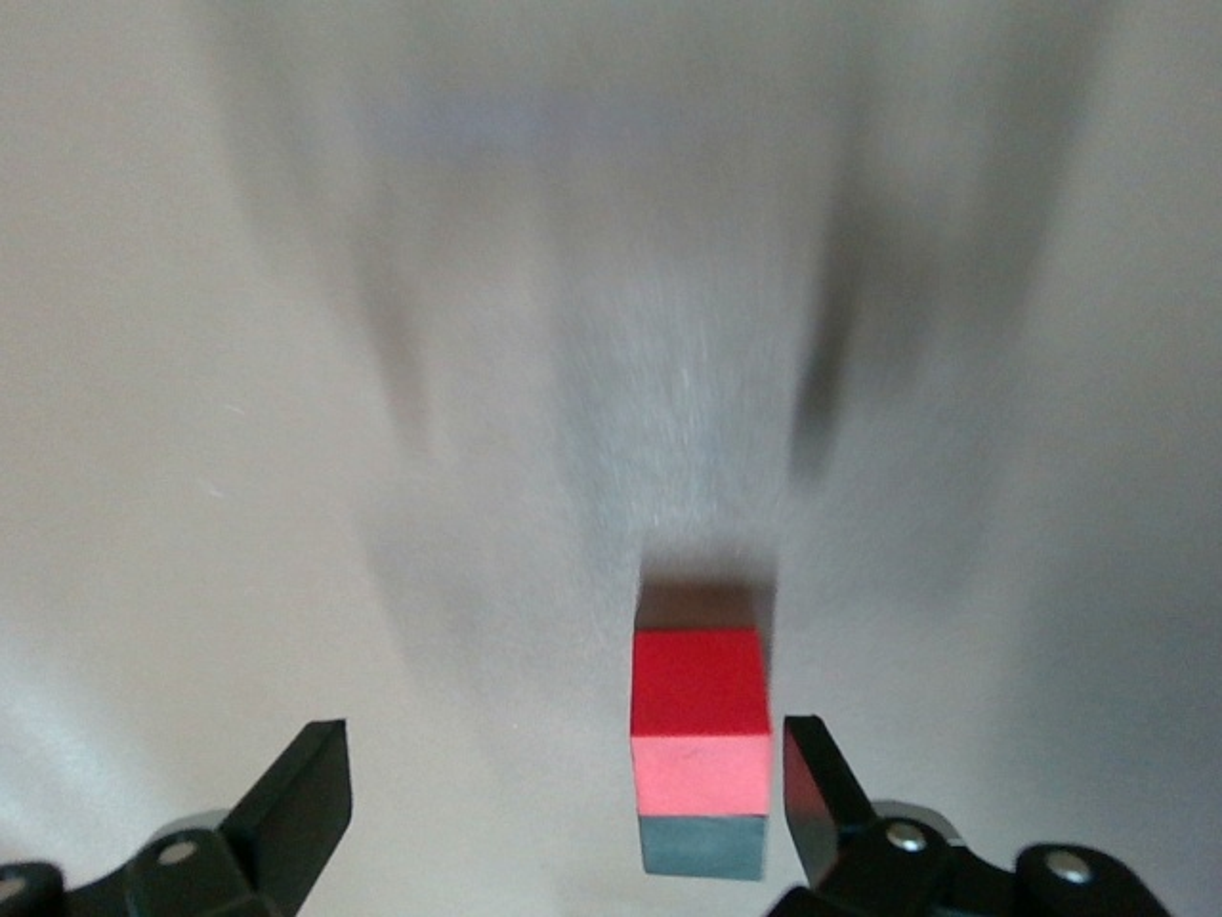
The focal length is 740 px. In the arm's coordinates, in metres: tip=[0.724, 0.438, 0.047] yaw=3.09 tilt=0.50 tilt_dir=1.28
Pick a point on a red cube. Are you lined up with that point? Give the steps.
Red cube: pixel (697, 725)
Spot straight below the gripper: (597, 577)
Offset right in the picture ≈ 0.029 m
Offset up in the picture ≈ -0.007 m
Picture right, in the arm's axes = (cos(yaw), sin(yaw)) = (cos(3.09), sin(3.09)) = (-0.999, 0.052)
Picture up, in the arm's axes = (-sin(yaw), cos(yaw)) = (-0.052, -0.999)
Move = offset right × picture right + offset up × picture up = 0.029 × (-0.999, 0.052) + (-0.007) × (-0.052, -0.999) = (-0.029, 0.009) m
Target = tip + move = (0.724, 0.438) + (-0.029, 0.009) = (0.695, 0.447) m
Distance to move = √((-0.029)² + 0.009²) = 0.030 m
Lined up (within 0.02 m)? 0.030 ≥ 0.02, so no
